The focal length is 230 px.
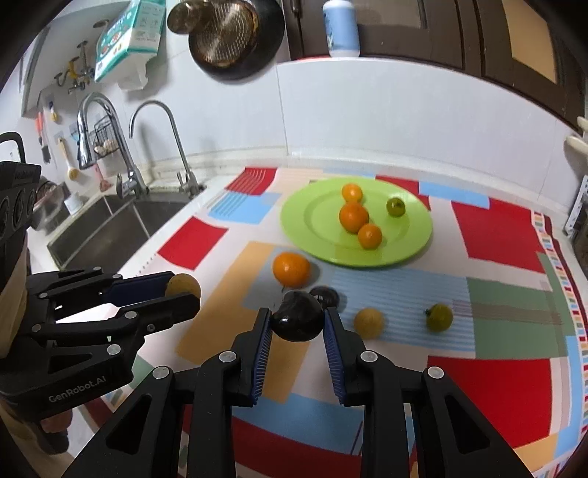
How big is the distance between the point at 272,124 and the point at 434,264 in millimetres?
400

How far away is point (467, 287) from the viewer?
0.693ft

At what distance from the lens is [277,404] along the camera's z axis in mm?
154

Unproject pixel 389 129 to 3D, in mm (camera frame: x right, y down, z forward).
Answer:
(168, -225, 346)

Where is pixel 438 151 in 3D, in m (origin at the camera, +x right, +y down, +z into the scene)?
(0.264, -0.190, 0.331)

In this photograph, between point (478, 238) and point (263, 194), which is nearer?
point (478, 238)

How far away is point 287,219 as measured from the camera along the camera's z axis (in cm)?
31.3

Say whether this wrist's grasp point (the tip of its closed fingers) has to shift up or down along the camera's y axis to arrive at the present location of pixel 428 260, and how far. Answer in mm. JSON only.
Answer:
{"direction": "up", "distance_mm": 27}

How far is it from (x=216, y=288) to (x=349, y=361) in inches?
8.42

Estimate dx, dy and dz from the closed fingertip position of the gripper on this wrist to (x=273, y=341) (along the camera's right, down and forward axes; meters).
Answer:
(-0.024, 0.046, 0.070)

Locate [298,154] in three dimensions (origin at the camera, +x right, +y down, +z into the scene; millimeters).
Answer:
(1, -206, 445)

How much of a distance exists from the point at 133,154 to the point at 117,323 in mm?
844

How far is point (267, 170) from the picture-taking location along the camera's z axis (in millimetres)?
466

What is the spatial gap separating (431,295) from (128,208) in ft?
2.61

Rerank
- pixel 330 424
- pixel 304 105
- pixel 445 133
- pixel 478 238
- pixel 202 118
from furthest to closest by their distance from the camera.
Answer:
1. pixel 202 118
2. pixel 304 105
3. pixel 445 133
4. pixel 478 238
5. pixel 330 424

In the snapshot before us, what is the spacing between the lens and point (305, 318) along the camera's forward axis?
109 millimetres

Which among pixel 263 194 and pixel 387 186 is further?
pixel 263 194

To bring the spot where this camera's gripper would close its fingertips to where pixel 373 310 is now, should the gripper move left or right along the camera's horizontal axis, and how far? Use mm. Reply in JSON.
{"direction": "right", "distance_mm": 66}

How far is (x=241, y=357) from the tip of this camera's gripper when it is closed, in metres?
0.06

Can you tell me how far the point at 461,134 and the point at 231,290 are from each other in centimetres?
45.6

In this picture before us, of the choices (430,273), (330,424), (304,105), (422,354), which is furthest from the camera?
(304,105)

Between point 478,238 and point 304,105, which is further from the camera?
point 304,105

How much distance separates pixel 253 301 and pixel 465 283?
251mm

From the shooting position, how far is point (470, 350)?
157 mm

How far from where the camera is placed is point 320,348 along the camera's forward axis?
190 millimetres

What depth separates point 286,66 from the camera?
0.32 m

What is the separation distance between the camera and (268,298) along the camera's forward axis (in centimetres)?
23.8
